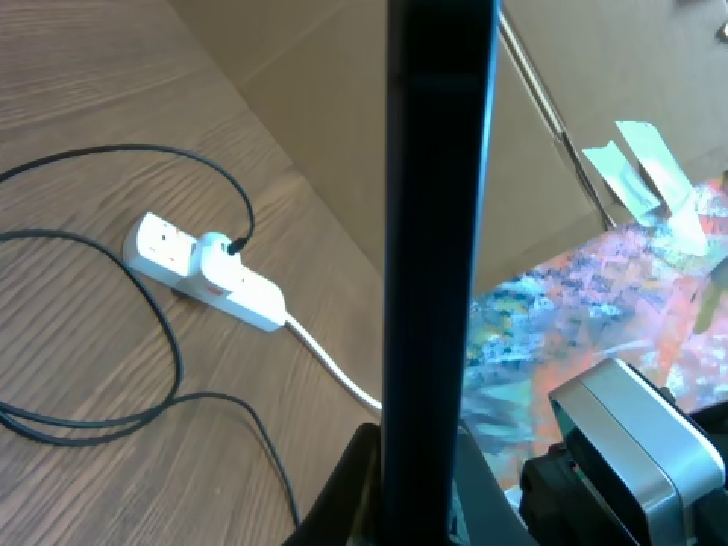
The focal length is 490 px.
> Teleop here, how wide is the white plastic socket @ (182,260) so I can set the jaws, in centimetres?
Probably around 7.0 centimetres.
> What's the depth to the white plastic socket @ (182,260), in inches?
It's roughly 19.9 inches from the lens.
